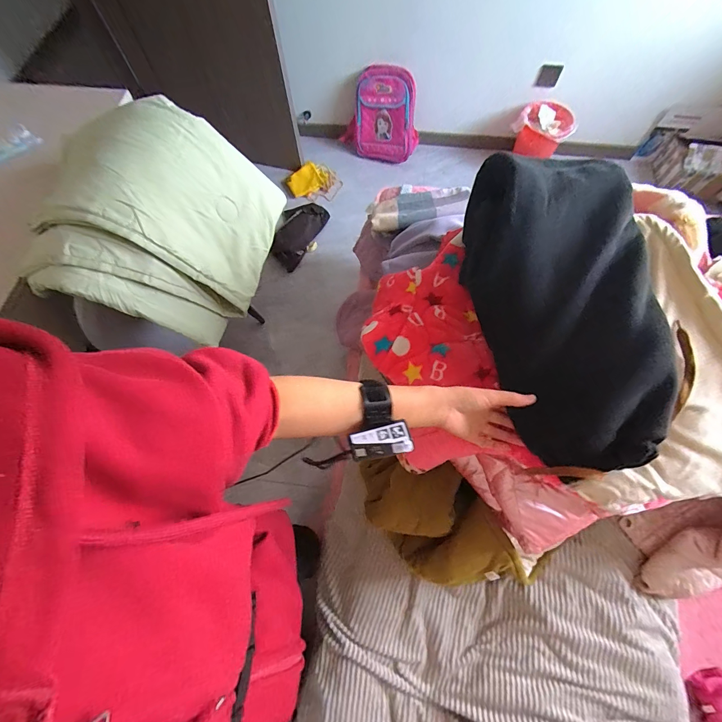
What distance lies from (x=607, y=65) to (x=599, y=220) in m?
1.715

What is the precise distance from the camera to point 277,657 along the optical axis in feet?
1.305

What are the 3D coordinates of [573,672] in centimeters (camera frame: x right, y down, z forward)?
(40.7, 59.6, 65.3)

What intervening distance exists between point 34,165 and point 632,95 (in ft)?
7.464

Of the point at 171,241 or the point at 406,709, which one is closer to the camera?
the point at 171,241

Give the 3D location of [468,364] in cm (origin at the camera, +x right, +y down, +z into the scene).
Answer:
(17.6, 0.6, 56.1)

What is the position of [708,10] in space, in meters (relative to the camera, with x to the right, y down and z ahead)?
(1.359, -1.370, 1.334)

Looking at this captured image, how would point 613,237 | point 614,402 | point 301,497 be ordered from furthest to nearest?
point 301,497 > point 613,237 > point 614,402

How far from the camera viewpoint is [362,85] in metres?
1.574

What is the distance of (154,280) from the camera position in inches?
22.24

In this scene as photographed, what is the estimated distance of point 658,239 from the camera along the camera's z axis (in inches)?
18.78

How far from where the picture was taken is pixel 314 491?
1.265 m

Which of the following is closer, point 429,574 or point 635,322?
point 635,322

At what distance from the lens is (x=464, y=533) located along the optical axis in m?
0.627

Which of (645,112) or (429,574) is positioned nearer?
(429,574)

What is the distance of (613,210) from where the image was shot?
1.514ft

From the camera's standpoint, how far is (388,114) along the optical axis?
1735 millimetres

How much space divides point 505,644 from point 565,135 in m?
1.938

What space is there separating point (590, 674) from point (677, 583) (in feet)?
0.805

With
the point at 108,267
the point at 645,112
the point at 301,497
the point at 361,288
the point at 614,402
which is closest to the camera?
the point at 614,402

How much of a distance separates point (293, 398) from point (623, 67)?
84.56 inches

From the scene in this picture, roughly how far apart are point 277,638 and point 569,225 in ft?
2.086

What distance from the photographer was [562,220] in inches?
17.75
